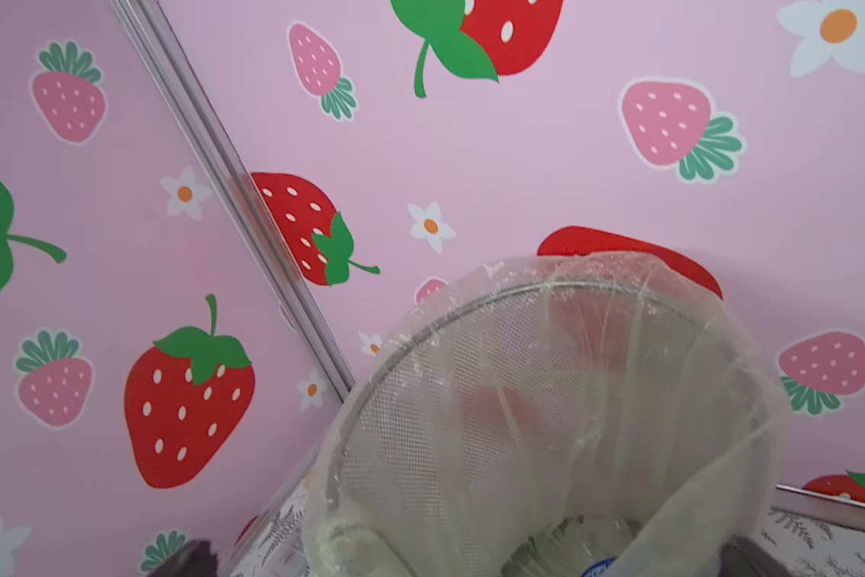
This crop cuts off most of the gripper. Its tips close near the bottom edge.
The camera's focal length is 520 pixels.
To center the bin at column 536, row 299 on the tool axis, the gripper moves 6.0 cm to the right and 11.6 cm down.
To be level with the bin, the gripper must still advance 30.4 cm.
